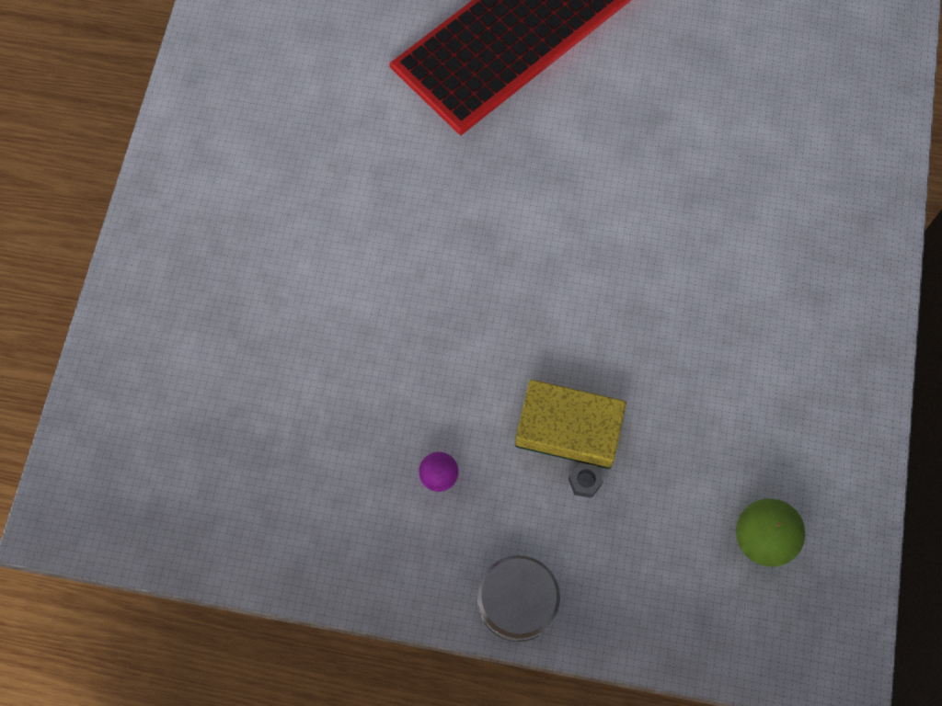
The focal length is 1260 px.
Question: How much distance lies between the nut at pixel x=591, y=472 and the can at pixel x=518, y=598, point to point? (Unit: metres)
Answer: Around 0.16 m, point to point.

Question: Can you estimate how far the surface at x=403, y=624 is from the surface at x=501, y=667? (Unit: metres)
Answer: About 0.91 m apart.

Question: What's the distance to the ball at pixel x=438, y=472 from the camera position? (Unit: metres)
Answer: It's 1.33 m away.

